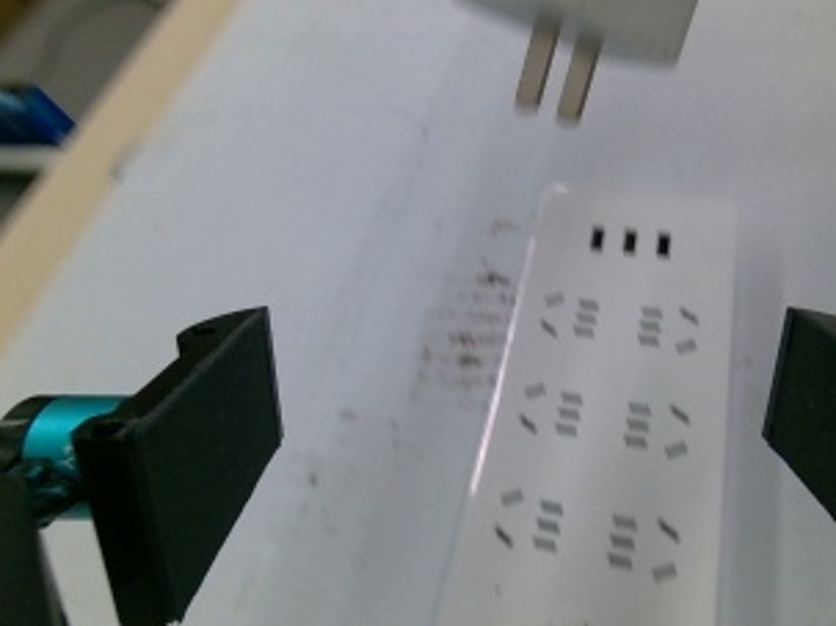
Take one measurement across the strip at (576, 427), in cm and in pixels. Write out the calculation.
True size ≈ 8.5 cm
Opposite edges: (489, 422), (723, 436)
Size in the image = √((723 − 489)² + (436 − 422)²) = 234 px
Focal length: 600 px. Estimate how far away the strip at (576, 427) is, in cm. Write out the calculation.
Distance = focal length × true size ÷ size in the image = 600 × 8.5 ÷ 234 = 21.8 cm
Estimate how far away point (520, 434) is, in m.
0.225
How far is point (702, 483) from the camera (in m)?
0.206
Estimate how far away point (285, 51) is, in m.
0.422
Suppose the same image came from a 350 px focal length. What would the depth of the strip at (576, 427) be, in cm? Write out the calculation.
Distance = focal length × true size ÷ size in the image = 350 × 8.5 ÷ 234 = 12.7 cm
